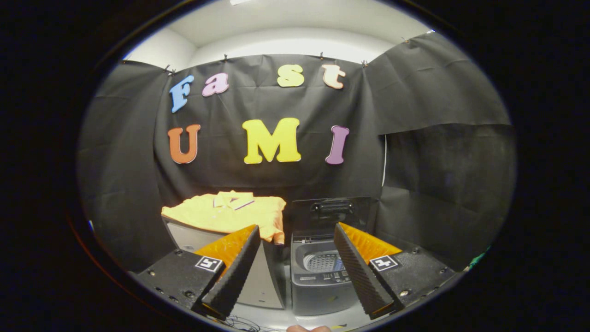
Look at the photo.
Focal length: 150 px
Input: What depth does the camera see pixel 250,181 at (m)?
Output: approximately 0.937 m
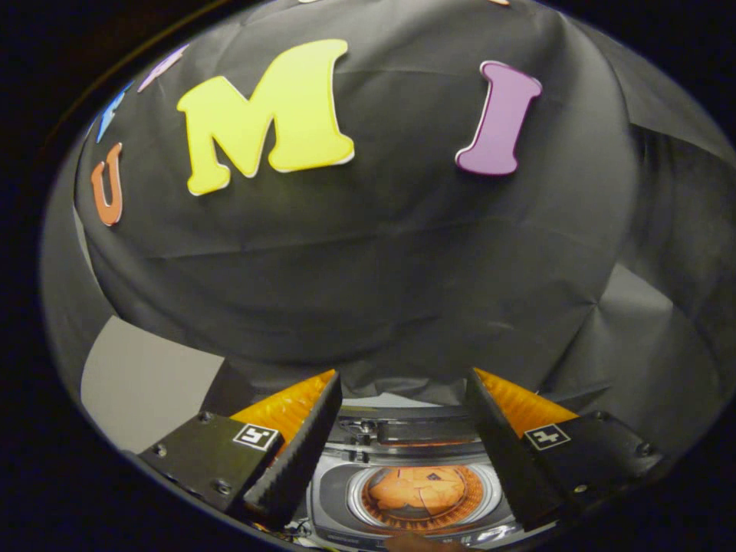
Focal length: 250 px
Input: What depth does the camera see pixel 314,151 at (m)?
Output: approximately 0.332 m
